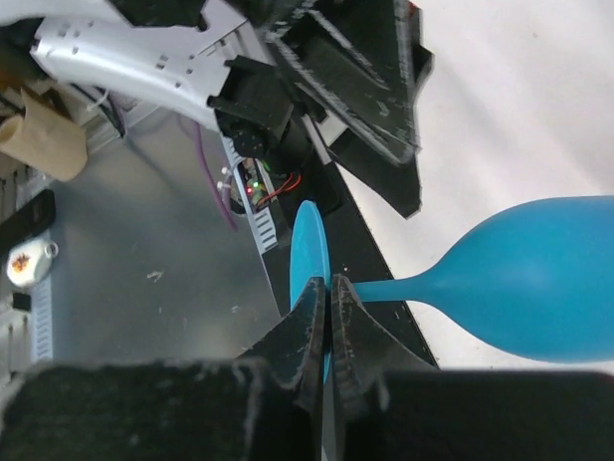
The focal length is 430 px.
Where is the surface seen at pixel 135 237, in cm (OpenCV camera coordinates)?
(-24.3, 1.0, 62.9)

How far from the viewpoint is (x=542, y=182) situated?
409mm

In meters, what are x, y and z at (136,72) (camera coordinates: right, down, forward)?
(-0.164, -0.153, 0.426)

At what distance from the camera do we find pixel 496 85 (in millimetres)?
474

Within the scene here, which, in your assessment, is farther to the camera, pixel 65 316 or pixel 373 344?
pixel 65 316

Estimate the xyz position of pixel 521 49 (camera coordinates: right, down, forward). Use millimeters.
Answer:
(247, -208, 477)

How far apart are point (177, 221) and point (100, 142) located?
0.270 m

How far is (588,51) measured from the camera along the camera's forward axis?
17.38 inches

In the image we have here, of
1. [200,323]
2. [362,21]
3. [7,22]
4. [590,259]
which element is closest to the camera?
[590,259]

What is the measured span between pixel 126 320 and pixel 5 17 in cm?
35.7

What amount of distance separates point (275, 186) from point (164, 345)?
0.237 m

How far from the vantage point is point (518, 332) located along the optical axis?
137mm

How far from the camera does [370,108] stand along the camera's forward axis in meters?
0.196

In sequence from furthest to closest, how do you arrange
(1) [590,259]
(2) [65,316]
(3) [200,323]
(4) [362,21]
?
(2) [65,316], (3) [200,323], (4) [362,21], (1) [590,259]

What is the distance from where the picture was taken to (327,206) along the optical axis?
1.650 ft

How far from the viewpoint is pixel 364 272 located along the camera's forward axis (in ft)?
1.498

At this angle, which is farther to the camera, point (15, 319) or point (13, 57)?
point (15, 319)

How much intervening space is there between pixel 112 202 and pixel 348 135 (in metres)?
0.505

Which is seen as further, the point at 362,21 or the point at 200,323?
the point at 200,323

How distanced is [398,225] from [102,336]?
41.5cm

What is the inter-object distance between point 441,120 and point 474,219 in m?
0.131

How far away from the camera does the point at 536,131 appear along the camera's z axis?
1.418 ft

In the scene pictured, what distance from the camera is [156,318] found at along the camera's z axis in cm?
55.5
